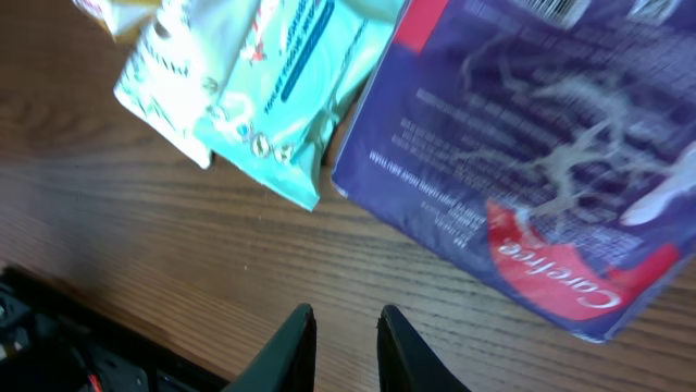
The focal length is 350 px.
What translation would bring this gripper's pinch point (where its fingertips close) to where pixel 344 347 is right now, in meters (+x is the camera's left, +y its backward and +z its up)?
(0.000, -0.150, -0.072)

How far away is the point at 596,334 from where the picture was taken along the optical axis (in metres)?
0.124

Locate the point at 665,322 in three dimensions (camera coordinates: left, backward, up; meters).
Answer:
(-0.150, -0.164, -0.060)

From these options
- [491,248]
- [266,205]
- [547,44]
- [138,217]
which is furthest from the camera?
[138,217]

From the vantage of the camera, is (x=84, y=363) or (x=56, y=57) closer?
(x=56, y=57)

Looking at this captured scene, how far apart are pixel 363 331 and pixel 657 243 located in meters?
0.170

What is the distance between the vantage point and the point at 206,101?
0.203m

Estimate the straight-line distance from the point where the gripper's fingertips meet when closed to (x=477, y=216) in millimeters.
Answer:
62

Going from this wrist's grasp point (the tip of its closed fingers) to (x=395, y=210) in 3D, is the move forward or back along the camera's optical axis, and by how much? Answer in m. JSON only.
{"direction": "forward", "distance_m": 0.043}

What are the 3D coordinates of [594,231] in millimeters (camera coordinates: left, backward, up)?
(-78, -110, -12)

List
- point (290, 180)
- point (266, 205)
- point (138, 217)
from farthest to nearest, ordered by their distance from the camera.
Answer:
point (138, 217) > point (266, 205) > point (290, 180)

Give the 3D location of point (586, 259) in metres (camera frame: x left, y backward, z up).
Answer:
(-0.079, -0.114, -0.021)

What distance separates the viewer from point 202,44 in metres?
0.180

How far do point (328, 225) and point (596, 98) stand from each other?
153 mm

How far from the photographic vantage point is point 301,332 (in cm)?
7.6

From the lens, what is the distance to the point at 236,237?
0.253 meters

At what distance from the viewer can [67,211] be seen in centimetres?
32.7

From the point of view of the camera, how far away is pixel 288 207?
0.749 ft

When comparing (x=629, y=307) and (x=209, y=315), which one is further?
(x=209, y=315)

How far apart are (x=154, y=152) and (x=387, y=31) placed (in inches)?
7.77

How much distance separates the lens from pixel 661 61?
0.305 ft

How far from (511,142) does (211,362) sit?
1.008ft

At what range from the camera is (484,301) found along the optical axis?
195mm

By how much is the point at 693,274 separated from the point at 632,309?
0.225 ft

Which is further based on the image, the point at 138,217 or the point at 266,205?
the point at 138,217

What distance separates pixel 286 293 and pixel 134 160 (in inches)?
6.18

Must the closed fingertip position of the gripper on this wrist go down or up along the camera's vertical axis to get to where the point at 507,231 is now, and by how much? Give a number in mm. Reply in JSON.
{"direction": "up", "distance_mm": 22}
